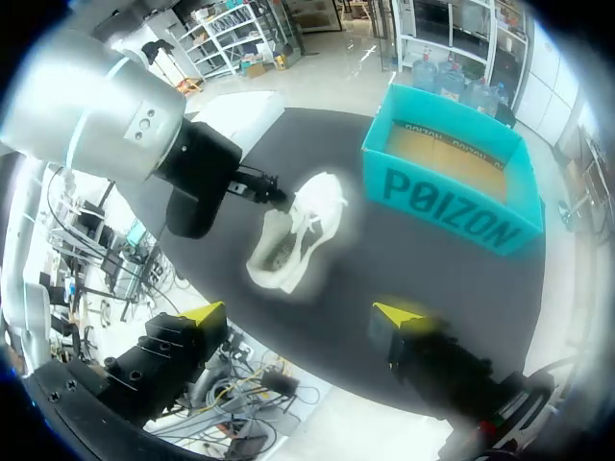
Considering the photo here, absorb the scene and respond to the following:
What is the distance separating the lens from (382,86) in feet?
5.805

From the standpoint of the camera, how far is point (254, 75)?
2608 millimetres

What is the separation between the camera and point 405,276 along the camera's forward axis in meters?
0.368

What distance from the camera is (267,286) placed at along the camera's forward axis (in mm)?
356

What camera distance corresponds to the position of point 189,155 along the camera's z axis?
14.8cm

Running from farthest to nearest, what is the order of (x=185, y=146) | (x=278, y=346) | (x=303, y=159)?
(x=303, y=159), (x=278, y=346), (x=185, y=146)

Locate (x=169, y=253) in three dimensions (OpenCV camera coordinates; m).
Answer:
(-0.437, 0.067, 0.574)

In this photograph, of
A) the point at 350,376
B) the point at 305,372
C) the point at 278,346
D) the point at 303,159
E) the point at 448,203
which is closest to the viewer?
the point at 448,203

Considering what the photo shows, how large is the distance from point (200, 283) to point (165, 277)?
4.671 ft

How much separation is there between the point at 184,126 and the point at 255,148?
53.0 cm

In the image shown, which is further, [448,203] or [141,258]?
[141,258]

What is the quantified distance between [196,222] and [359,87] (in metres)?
2.489

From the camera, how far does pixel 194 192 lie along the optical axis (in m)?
0.171

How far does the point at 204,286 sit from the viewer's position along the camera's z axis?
1.604 feet

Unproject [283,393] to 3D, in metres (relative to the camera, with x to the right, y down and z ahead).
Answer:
(-0.092, 0.879, 0.853)

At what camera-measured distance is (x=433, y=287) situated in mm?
341

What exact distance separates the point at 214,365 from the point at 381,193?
46.60 inches

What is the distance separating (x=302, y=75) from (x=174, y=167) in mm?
3046

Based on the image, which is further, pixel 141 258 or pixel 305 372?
pixel 141 258

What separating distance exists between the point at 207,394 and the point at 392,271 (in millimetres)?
1198

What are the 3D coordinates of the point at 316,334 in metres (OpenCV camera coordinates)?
(0.032, 0.207, 0.375)

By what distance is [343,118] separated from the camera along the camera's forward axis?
57.6 centimetres

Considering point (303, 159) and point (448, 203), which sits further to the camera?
point (303, 159)
